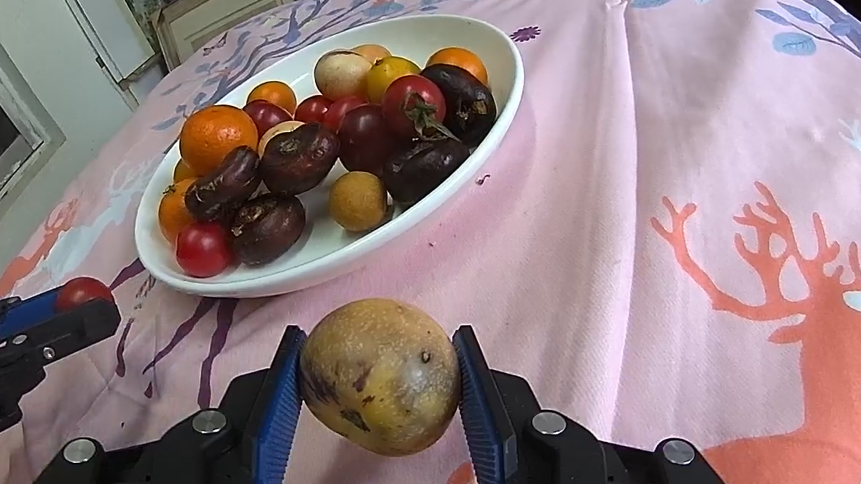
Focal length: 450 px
| width of the yellow-brown speckled passion fruit at (380, 367) | 4.0cm |
| the white plate at (416, 30) observed depth | 31.2cm |
| which farther the red tomato at (202, 243) vs the yellow-brown speckled passion fruit at (380, 367) | The red tomato |
